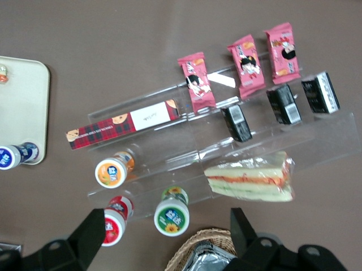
1. Measured only along the gripper's pointing direction, how far away from the fingertips is the green-lidded cup located at column 171, row 211?
A: 17.0 centimetres
B: 37.2 centimetres
C: 81.3 centimetres
D: 177.7 centimetres
A: 17.0 centimetres
2. Find the gripper-frame vertical offset from the pointing axis to the green-lidded cup located at column 171, row 211.
A: down 8.6 centimetres
B: up 8.6 centimetres
A: down 8.6 centimetres
